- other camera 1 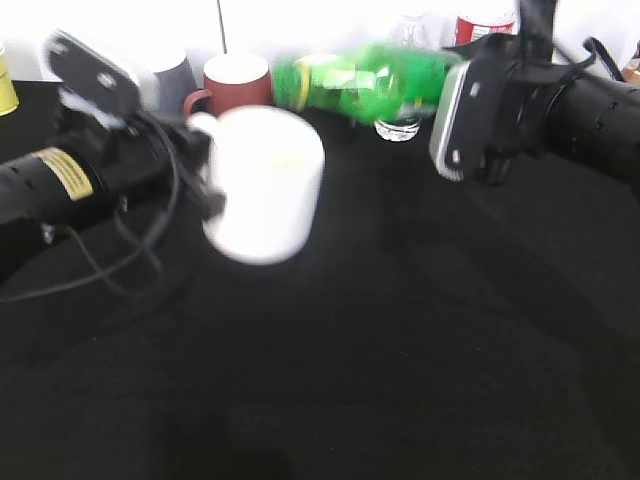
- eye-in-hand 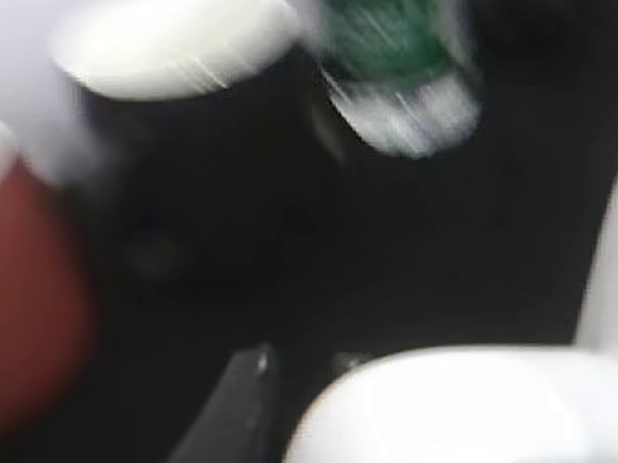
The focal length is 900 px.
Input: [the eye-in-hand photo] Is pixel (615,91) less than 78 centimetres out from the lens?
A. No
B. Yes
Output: B
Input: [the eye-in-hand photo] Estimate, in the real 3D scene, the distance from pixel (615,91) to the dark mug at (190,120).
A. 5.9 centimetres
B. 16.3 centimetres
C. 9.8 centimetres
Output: B
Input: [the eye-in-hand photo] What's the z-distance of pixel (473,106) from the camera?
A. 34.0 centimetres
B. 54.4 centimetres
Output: A
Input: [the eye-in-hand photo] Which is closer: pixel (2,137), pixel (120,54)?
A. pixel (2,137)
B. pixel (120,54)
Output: A
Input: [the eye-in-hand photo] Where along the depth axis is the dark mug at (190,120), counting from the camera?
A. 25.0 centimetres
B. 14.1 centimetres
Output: A
